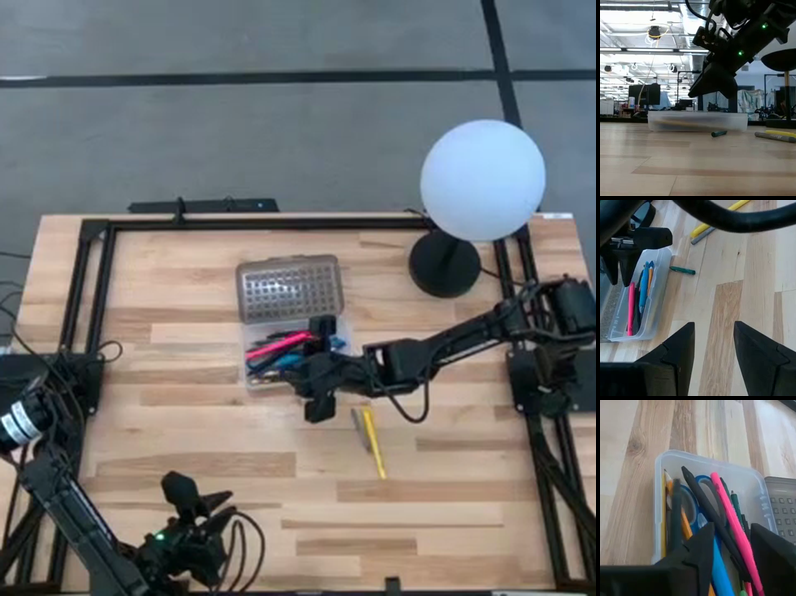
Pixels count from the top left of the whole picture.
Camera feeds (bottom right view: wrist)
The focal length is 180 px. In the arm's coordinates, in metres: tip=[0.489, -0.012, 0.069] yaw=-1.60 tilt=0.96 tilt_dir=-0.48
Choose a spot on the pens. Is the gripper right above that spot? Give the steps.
Pens: at (741, 535)
Spot straight below the gripper: (682, 550)
Offset right in the picture ≈ 0.051 m
Offset up in the picture ≈ 0.015 m
Picture right, in the arm's axes = (cos(yaw), sin(yaw)) = (cos(-1.60), sin(-1.60)) = (-0.029, -1.000)
Picture up, in the arm's axes = (-sin(yaw), cos(yaw)) = (1.000, -0.029)
Move = offset right · picture right + offset up · picture up = 0.051 · (-0.029, -1.000) + 0.015 · (1.000, -0.029) = (0.014, -0.051) m
Goal = tip + move = (0.489, -0.012) + (0.014, -0.051) = (0.503, -0.063) m
Length of the move = √(0.014² + (-0.051)²) = 0.053 m
Lined up (within 0.02 m)? 0.053 ≥ 0.02, so no
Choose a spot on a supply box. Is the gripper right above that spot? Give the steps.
Supply box: at (756, 492)
Spot straight below the gripper: (682, 550)
Offset right in the picture ≈ 0.088 m
Offset up in the picture ≈ 0.080 m
Picture right, in the arm's axes = (cos(yaw), sin(yaw)) = (cos(-1.60), sin(-1.60)) = (-0.029, -1.000)
Picture up, in the arm's axes = (-sin(yaw), cos(yaw)) = (1.000, -0.029)
Move = offset right · picture right + offset up · picture up = 0.088 · (-0.029, -1.000) + 0.080 · (1.000, -0.029) = (0.077, -0.090) m
Goal = tip + move = (0.489, -0.012) + (0.077, -0.090) = (0.566, -0.102) m
Length of the move = √(0.077² + (-0.090)²) = 0.118 m
Lined up (within 0.02 m)? 0.118 ≥ 0.02, so no
